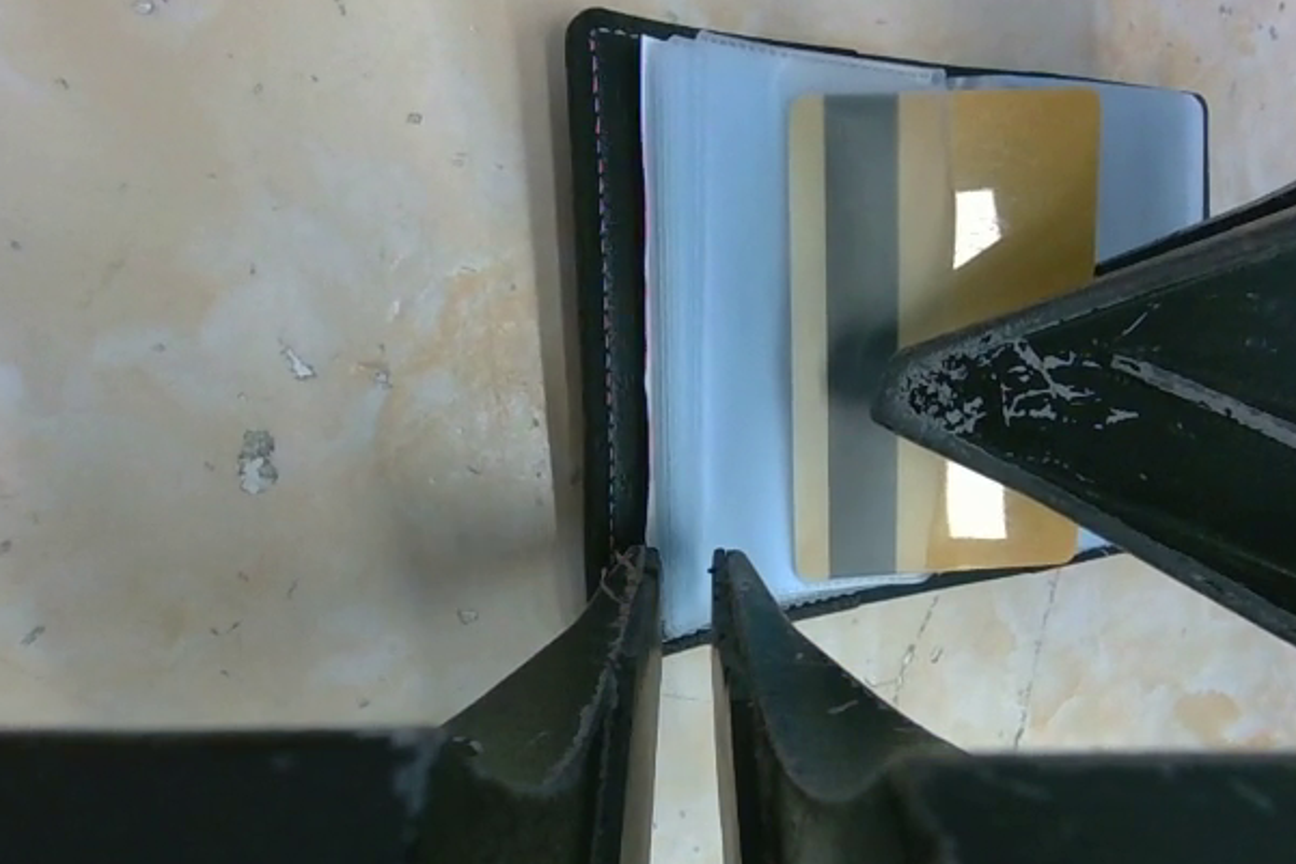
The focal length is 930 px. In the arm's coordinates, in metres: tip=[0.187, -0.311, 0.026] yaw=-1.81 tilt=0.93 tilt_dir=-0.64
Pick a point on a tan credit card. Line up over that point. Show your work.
Tan credit card: pixel (945, 182)
Spot straight below the gripper: (644, 560)
Offset right in the picture ≈ 0.045 m
Offset up in the picture ≈ 0.065 m
Picture right, in the arm's axes = (cos(yaw), sin(yaw)) = (cos(-1.81), sin(-1.81)) = (-0.237, -0.972)
Picture up, in the arm's axes = (-sin(yaw), cos(yaw)) = (0.972, -0.237)
Move = offset right × picture right + offset up × picture up = 0.045 × (-0.237, -0.972) + 0.065 × (0.972, -0.237) = (0.053, -0.059) m
Target = tip + move = (0.187, -0.311) + (0.053, -0.059) = (0.240, -0.370) m
Distance to move = √(0.053² + (-0.059)²) = 0.079 m
Lined up to begin with (within 0.02 m)? 0.079 ≥ 0.02, so no
